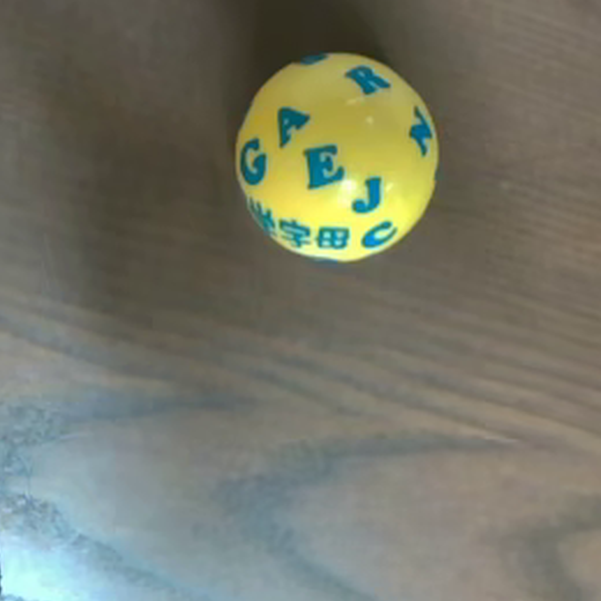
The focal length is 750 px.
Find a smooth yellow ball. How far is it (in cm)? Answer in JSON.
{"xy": [334, 146], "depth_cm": 21.5}
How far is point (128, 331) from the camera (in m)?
0.258
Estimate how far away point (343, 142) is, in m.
0.215
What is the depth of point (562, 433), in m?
0.296
